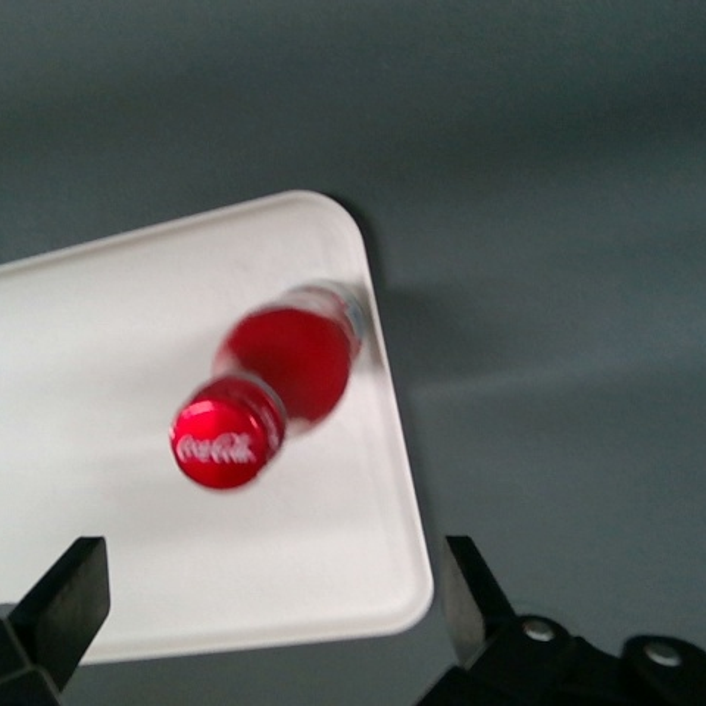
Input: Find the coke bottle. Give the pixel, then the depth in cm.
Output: column 268, row 390, 15.5 centimetres
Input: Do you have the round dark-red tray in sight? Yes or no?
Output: No.
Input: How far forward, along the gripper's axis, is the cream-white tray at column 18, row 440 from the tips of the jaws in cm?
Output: Close to 19.9 centimetres.
